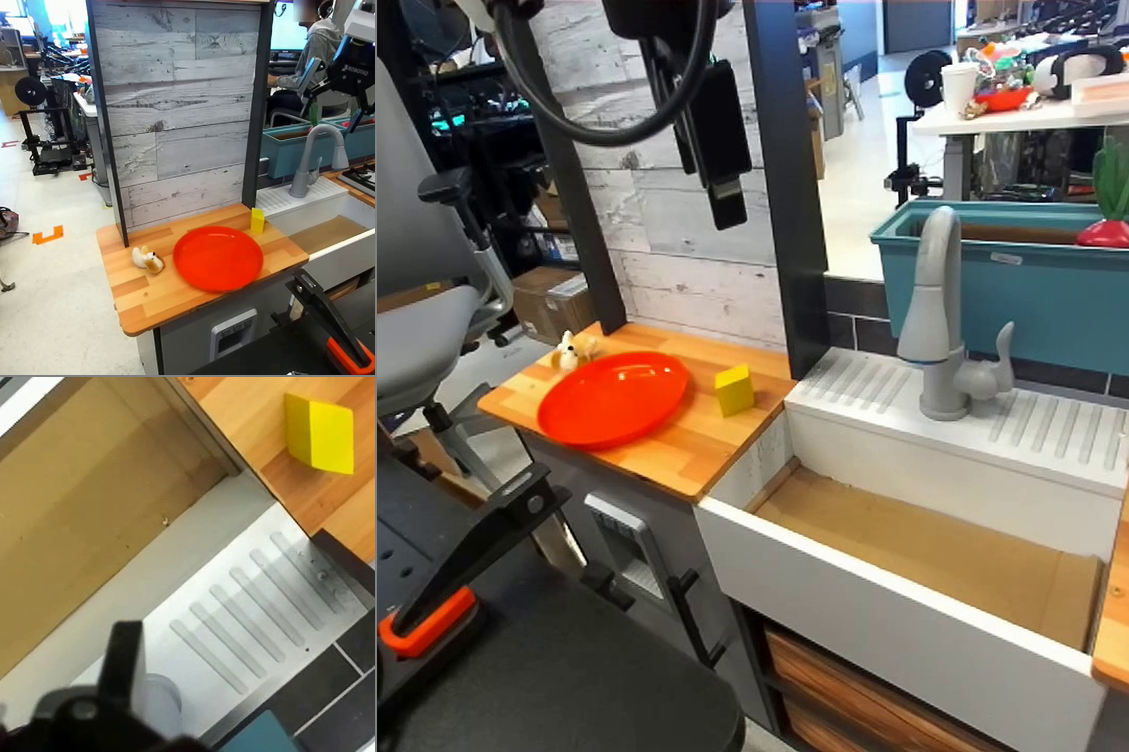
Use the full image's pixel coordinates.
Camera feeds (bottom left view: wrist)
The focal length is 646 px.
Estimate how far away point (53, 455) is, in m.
0.48
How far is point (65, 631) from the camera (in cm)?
53.0
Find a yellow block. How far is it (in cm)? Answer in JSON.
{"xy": [322, 435], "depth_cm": 39.2}
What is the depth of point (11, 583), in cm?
51.5
